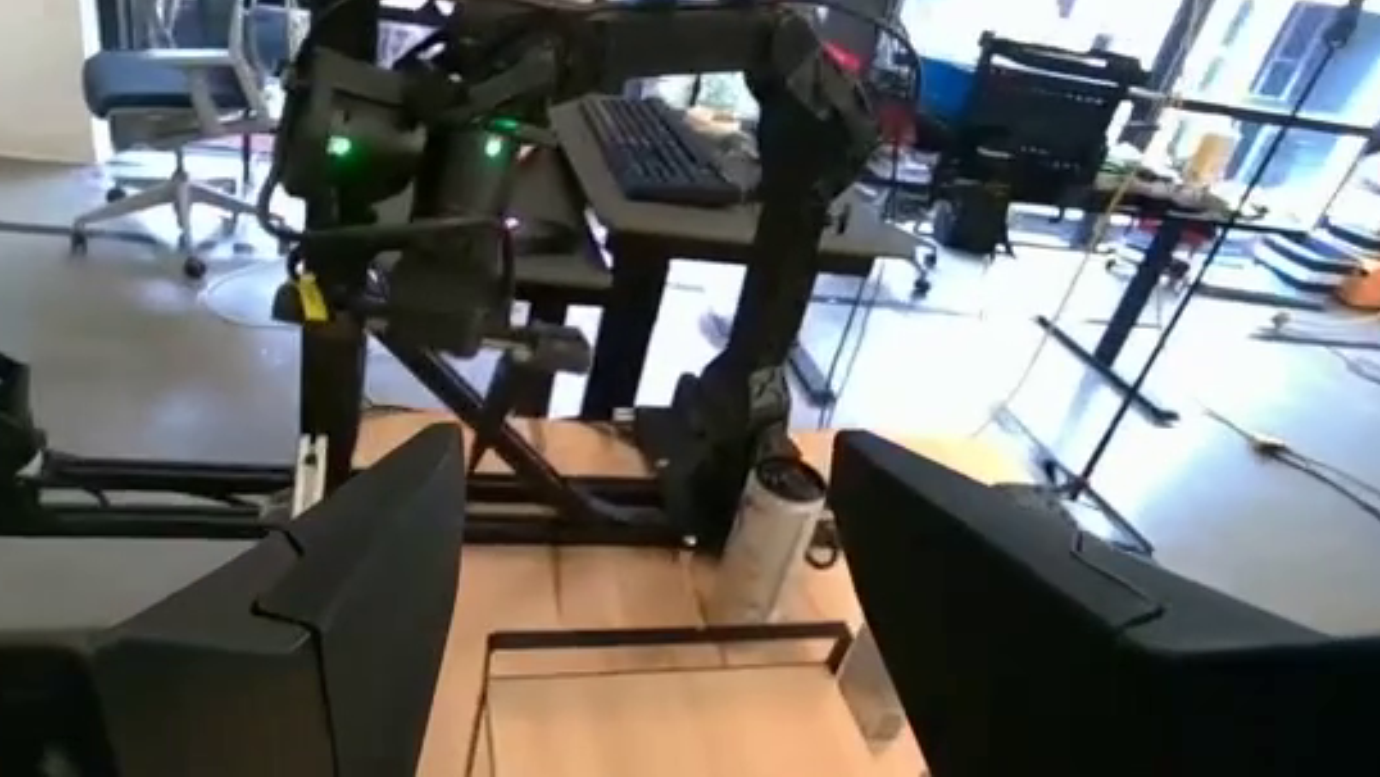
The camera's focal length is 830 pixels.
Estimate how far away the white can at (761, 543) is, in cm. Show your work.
Actual span ≈ 5.4 cm
Endpoints: (731, 533), (802, 557)
Span in pixels = √((802 − 731)² + (557 − 533)²) = 75 px
Depth = focal length × actual span / span in pixels = 830 × 5.4 / 75 = 59.8 cm
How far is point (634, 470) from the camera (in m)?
0.838
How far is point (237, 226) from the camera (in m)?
3.051
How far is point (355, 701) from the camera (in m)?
0.066
